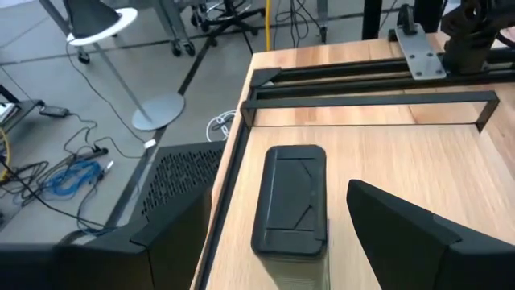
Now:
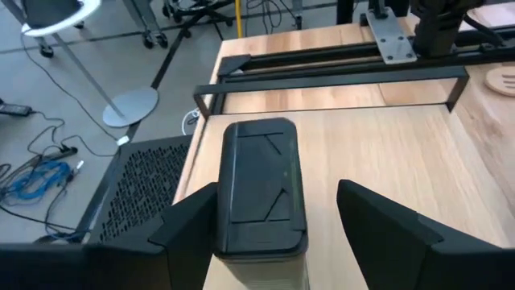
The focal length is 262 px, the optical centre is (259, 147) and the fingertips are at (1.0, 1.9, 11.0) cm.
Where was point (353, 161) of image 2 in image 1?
[383, 175]
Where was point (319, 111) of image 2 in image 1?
[348, 127]
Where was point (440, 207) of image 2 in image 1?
[469, 219]
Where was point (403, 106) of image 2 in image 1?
[433, 125]
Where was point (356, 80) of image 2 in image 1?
[385, 101]
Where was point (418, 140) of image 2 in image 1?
[448, 158]
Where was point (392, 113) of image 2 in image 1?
[421, 131]
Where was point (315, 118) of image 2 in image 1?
[344, 133]
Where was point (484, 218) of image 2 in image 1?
[513, 232]
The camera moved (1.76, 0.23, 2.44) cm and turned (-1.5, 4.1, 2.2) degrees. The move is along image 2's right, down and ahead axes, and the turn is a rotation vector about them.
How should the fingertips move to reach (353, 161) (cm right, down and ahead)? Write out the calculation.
In image 1: (383, 175)
Lens distortion: small, but the point shifts too little to triangulate reliably
Depth ≈ 18.4 cm
Right of the camera = (x − centre x) × depth ÷ focal length = (353 − 259) × 18.4 ÷ 262 = 6.6 cm
Down from the camera = (y − centre y) × depth ÷ focal length = (161 − 147) × 18.4 ÷ 262 = 1.0 cm
From the fingertips = (right, down, depth) − fingertips = (6.6, 1.0, 18.4) − (1.0, 1.9, 11.0) = (5.6, -0.9, 7.4) cm
Is that point where the fingertips would close? no
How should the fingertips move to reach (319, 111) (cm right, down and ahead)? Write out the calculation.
In image 1: (348, 127)
Lens distortion: small, but the point shifts too little to triangulate reliably
Depth ≈ 22.0 cm
Right of the camera = (x − centre x) × depth ÷ focal length = (319 − 259) × 22.0 ÷ 262 = 5.0 cm
Down from the camera = (y − centre y) × depth ÷ focal length = (111 − 147) × 22.0 ÷ 262 = -3.0 cm
From the fingertips = (right, down, depth) − fingertips = (5.0, -3.0, 22.0) − (1.0, 1.9, 11.0) = (4.0, -4.9, 11.0) cm
Is that point where the fingertips would close? no
